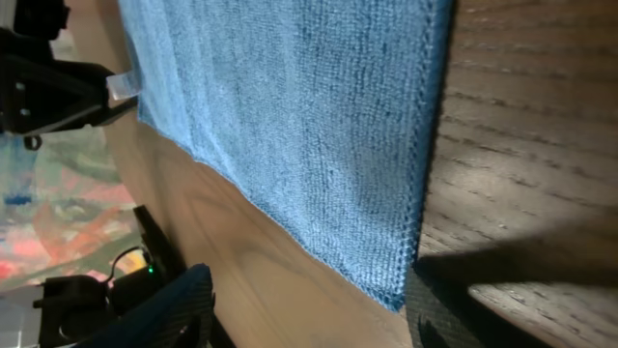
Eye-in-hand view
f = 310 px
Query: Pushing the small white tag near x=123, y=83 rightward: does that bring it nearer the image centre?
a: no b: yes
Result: b: yes
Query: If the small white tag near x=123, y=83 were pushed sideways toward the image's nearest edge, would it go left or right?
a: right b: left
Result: b: left
